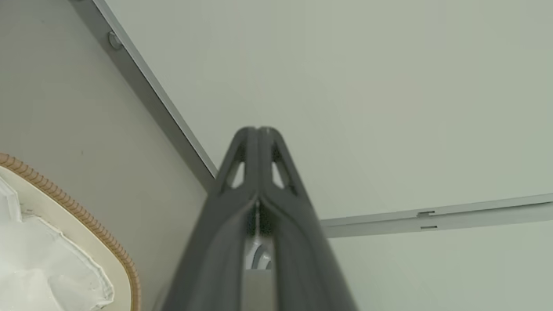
How far away does the surface at x=81, y=165 sit from the point where this was shot? 59 centimetres
Quick one: the surface at x=500, y=59 nearer the lens than the surface at x=1, y=182? Reply YES or NO. NO
Looking at this photo, what's the depth of the basket at x=58, y=193? 39 centimetres
Taking depth into account, what's the distance between the surface at x=500, y=59 and the basket at x=58, y=193? 62 centimetres
Is distance camera to the surface at x=53, y=211 smaller than 20 centimetres? Reply YES or NO. NO
The surface at x=291, y=20 is how far from the camera? 57 centimetres
